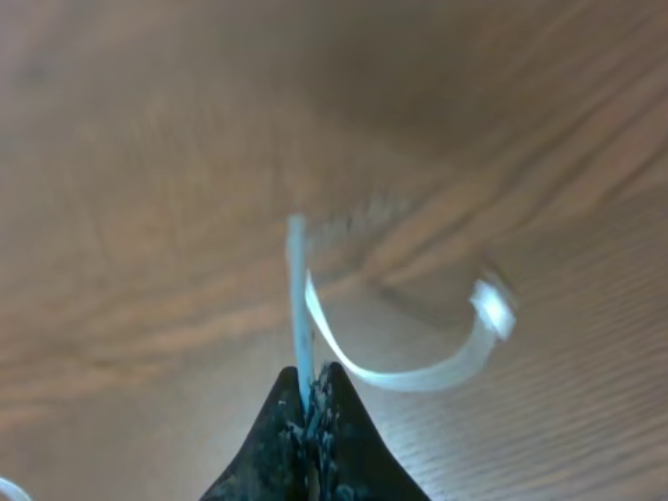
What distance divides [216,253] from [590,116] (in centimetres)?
25.1

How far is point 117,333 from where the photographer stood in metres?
0.312

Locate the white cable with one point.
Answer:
[409,376]

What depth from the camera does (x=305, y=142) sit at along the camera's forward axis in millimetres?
303

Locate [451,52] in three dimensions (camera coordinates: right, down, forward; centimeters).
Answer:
(7.5, -12.8, 29.5)

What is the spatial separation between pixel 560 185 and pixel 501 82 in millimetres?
74

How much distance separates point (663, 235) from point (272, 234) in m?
0.233

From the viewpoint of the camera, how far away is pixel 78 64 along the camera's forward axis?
33.0 centimetres

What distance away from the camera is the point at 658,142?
27.6 cm

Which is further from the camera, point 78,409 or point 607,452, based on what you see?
point 78,409

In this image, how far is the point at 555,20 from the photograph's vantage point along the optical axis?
0.945 feet

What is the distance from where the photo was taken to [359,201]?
29.6 cm

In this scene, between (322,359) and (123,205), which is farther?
(123,205)

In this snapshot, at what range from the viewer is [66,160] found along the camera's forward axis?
32.6 cm

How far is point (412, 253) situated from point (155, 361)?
0.625ft

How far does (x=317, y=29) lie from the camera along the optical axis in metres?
0.308

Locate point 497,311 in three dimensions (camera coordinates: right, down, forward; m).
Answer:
(0.098, 0.037, 0.281)

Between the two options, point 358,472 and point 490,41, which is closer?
point 358,472

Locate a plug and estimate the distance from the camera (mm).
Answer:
(493, 306), 282 mm
